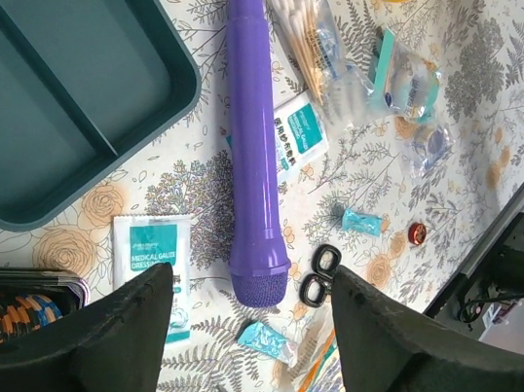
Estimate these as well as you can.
Q1. Splitting the image down the middle, would the left piece hold more or less of the tray @ <24, 77> than the right piece?
A1. more

Q2. Which way does the gauze sachet @ <151, 237> travel if it's shoved outward, away from the photo's middle, left or right?
A2. left

Q3. To correct an aim that landed on the purple plastic torch-shaped cylinder @ <260, 264> when the gauze sachet @ <151, 237> was the target, which way in the image should it move, right or left?
A3. left

Q4. If the robot turned its wrist camera as little as possible so that the tray @ <24, 77> just slipped out of view, would it turn left or right?
A4. right

